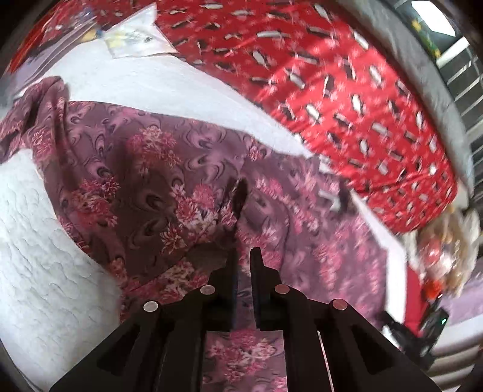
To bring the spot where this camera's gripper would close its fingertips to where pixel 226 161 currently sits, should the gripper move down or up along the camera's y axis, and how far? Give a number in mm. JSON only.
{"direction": "up", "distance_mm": 79}

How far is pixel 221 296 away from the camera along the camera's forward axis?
7.4 centimetres

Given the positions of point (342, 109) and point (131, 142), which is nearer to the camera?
point (131, 142)

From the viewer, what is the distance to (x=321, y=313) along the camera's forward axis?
65 mm

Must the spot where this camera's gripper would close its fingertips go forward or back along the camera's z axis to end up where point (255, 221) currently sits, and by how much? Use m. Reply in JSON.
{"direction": "forward", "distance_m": 0.058}

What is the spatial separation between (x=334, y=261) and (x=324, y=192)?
11.0 centimetres

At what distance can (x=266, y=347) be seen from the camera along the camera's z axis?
0.442 feet

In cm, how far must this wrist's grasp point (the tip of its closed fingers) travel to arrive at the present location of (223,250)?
3.5

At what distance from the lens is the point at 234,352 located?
12.1 cm

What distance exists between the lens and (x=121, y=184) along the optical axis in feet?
0.442

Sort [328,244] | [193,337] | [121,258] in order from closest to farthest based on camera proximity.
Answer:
[193,337], [121,258], [328,244]

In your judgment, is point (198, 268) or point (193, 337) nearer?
point (193, 337)

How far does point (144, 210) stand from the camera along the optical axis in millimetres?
138

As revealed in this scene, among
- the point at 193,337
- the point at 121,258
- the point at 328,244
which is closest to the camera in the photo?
the point at 193,337

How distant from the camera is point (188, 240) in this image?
148 mm

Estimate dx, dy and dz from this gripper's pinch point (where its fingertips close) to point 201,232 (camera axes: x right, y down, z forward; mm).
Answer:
(-34, -10, 27)

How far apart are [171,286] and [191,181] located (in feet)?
0.310

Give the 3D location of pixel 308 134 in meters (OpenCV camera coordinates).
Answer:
(0.147, -0.153, 0.382)

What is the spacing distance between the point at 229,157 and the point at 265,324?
0.173 metres

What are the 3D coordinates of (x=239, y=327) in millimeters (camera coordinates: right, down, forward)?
(-2, 106, 135)

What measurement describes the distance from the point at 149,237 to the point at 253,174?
13.2 centimetres

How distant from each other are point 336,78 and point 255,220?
1.067ft

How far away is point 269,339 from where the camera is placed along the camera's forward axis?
0.140 metres

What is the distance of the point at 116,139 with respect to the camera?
0.145 metres

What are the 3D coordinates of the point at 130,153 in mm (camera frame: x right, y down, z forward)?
(-105, -47, 149)

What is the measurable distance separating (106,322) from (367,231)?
439 millimetres

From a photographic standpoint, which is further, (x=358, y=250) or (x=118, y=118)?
(x=358, y=250)
